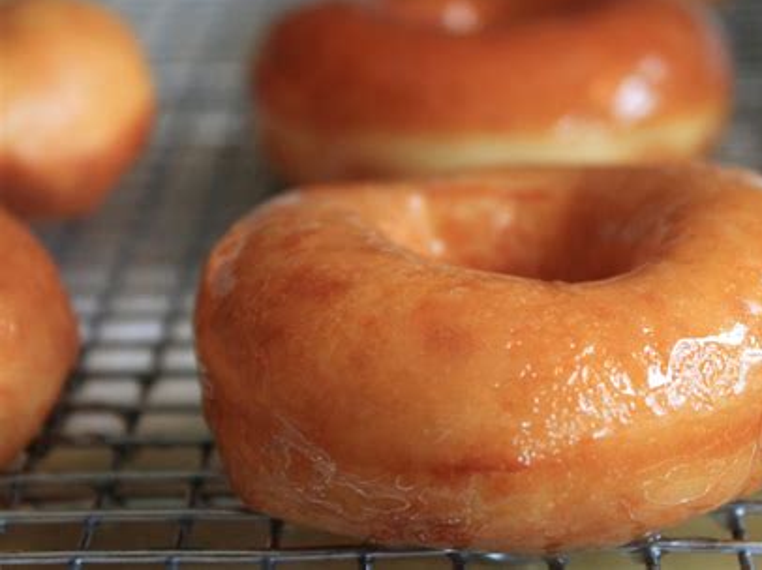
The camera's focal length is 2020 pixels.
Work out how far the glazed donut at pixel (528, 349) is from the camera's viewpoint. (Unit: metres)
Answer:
Depth: 0.260 m.
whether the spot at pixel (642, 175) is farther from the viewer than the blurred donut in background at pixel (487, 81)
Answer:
no
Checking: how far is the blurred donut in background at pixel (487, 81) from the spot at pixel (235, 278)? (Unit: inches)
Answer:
My estimate is 4.0 in.
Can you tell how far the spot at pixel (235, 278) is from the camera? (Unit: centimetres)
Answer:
The depth is 28.4 cm.
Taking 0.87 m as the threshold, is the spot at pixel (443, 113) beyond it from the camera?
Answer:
no
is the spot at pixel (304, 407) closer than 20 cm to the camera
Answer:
no
